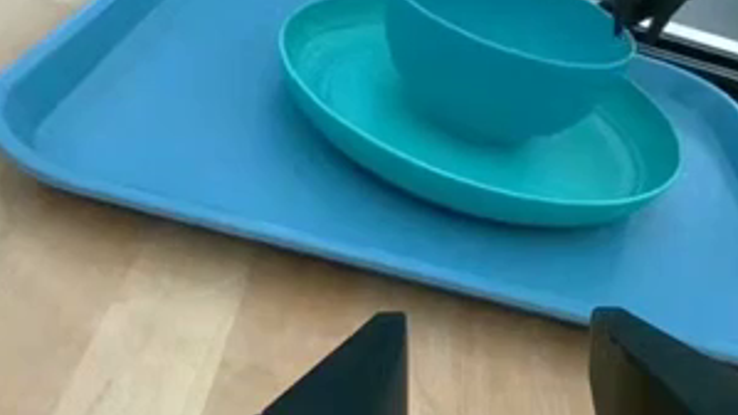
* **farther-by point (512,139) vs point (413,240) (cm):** 6.7
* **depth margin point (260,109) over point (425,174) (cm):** 7.9
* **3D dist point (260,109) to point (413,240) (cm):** 13.0
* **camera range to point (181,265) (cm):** 35.2
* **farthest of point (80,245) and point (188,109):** point (188,109)
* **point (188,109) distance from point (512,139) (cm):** 18.5
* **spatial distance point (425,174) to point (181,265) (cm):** 12.1
